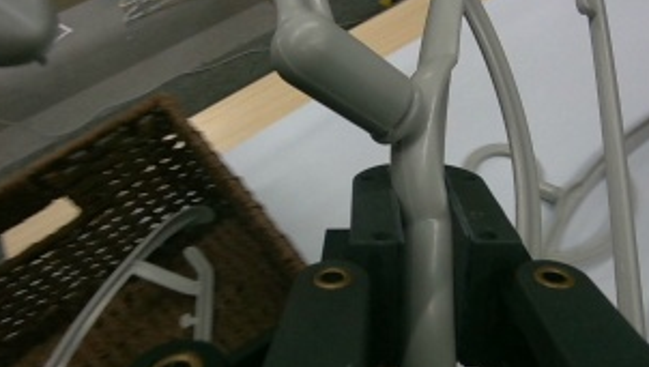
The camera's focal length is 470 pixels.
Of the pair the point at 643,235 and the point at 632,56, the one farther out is the point at 632,56.
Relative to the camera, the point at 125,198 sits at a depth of 35.9cm.
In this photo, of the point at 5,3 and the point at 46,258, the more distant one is the point at 46,258.
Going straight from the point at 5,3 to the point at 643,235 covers 38.5cm.
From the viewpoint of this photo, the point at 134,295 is 37.6cm away.
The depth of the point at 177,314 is 35.8cm.
